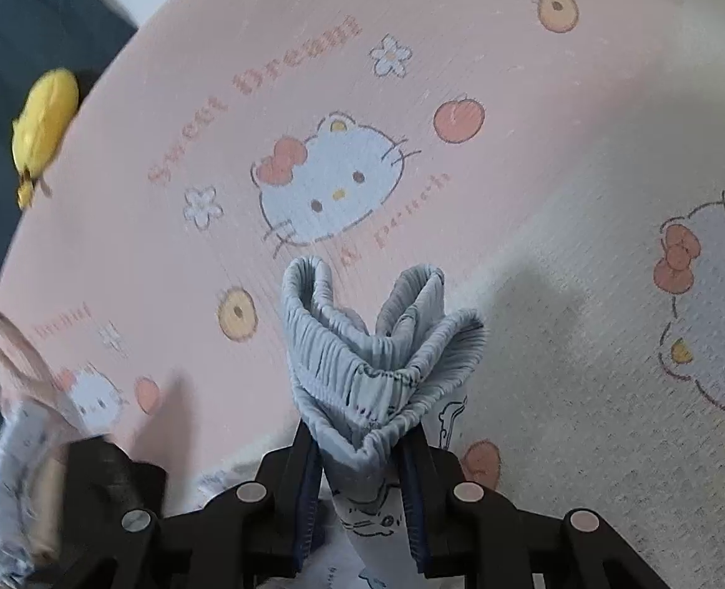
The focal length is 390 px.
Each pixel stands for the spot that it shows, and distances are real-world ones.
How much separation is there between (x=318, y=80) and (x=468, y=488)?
464 millimetres

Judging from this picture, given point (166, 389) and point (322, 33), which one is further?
point (166, 389)

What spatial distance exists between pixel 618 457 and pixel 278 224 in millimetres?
404

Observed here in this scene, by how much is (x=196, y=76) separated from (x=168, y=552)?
0.524 meters

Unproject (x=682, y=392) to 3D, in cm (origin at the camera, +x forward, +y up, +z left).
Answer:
(13.3, -4.5, -15.5)

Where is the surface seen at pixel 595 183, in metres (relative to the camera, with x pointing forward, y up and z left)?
(0.244, 0.086, -0.176)

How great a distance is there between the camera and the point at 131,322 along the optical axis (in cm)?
52.1

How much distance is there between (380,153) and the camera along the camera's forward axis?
1.380 feet

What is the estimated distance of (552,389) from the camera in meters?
0.189

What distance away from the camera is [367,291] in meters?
0.354

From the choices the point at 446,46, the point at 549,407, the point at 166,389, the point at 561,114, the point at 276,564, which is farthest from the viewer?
the point at 166,389

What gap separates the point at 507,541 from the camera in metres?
0.058

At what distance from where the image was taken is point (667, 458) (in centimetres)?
12.2

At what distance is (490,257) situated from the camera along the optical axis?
0.913 ft

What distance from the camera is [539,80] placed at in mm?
344

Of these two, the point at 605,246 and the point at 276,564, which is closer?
the point at 276,564

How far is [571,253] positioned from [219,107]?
434 mm

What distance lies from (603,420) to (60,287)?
0.723 m

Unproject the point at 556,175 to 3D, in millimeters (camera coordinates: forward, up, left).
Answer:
(277, 100, -159)

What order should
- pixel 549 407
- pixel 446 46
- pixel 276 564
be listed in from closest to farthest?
pixel 276 564 < pixel 549 407 < pixel 446 46

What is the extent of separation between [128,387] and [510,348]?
0.605 m

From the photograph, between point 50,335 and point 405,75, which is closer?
point 405,75

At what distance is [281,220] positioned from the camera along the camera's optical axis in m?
0.439
